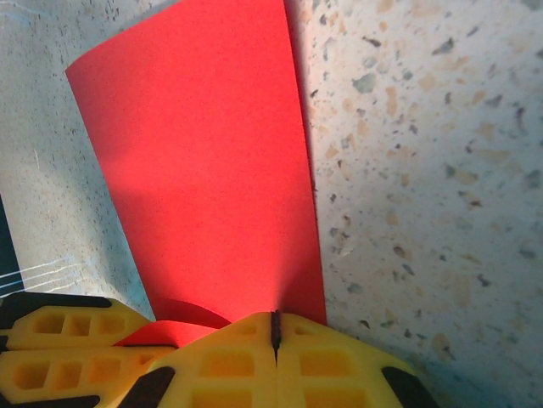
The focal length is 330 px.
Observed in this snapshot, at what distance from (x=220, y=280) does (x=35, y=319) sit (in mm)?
82

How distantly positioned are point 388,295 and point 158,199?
91 millimetres

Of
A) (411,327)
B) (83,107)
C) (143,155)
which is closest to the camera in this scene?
(411,327)

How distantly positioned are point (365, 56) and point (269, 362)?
61 millimetres

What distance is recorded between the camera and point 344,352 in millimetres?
69

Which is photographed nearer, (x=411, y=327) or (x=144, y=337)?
(x=411, y=327)

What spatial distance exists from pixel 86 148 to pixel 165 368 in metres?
0.163

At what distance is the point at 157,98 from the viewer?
0.110 meters

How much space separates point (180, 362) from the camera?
0.064 meters

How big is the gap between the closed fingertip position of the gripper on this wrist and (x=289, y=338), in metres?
0.020

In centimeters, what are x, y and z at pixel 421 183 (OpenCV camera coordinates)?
(2.7, -0.4, 5.9)

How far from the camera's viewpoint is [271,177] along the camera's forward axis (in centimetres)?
8.5

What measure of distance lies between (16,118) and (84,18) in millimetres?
224

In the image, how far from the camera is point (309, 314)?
8.6cm

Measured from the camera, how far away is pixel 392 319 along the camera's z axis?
0.227 ft

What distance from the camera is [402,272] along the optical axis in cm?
6.6

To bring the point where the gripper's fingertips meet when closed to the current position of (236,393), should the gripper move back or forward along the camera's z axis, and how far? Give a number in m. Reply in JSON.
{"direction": "back", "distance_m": 0.036}

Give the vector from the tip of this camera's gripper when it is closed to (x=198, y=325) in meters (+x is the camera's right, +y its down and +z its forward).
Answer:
(-0.030, 0.011, 0.036)

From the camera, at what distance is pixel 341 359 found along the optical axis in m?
0.070

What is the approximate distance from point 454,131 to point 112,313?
14.8 cm

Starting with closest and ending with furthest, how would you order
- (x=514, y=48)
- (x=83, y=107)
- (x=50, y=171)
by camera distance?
(x=514, y=48) → (x=83, y=107) → (x=50, y=171)

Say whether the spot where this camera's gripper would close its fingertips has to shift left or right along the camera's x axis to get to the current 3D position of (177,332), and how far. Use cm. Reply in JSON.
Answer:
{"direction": "left", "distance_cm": 4.0}

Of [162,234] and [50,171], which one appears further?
[50,171]

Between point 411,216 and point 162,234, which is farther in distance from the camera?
point 162,234

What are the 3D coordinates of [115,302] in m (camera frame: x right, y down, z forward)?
(-0.072, 0.043, 0.151)

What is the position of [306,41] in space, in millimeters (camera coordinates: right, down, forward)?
(7, -35, 70)

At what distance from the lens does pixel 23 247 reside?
470 millimetres
